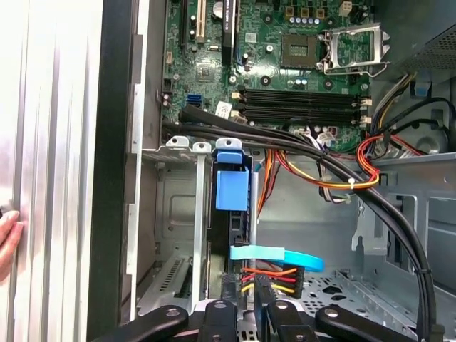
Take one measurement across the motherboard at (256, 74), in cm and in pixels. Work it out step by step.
Actual size ≈ 24.1 cm
Edges: (164, 73), (368, 76)
Size in the image = √((368 - 164)² + (76 - 73)²) = 204 px
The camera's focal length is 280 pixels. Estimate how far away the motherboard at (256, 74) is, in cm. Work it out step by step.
Distance = focal length × actual size / size in the image = 280 × 24.1 / 204 = 33.1 cm
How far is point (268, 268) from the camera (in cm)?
19.4
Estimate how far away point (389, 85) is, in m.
0.344
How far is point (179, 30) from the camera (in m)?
0.327
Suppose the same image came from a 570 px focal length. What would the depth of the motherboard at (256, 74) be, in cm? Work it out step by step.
Distance = focal length × actual size / size in the image = 570 × 24.1 / 204 = 67.3 cm
